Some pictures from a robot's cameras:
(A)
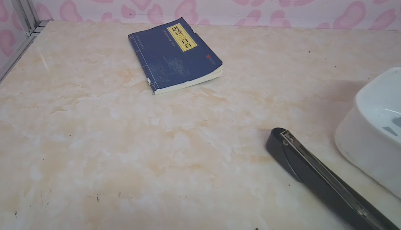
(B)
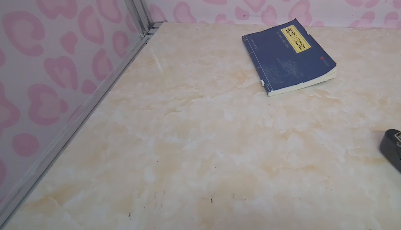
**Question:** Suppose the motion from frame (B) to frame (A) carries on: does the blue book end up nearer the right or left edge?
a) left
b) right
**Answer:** a

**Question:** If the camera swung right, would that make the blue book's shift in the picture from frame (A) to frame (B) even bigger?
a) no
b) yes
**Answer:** a

